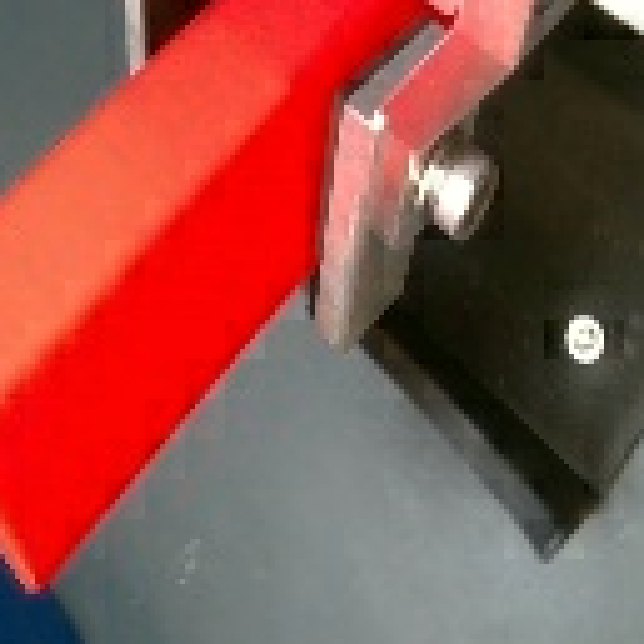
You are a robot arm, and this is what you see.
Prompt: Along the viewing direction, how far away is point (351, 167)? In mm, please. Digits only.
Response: 126

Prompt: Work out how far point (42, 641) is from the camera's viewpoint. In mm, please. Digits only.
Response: 294

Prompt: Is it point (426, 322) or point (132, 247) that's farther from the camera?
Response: point (426, 322)

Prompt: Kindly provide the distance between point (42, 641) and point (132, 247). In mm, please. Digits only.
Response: 225

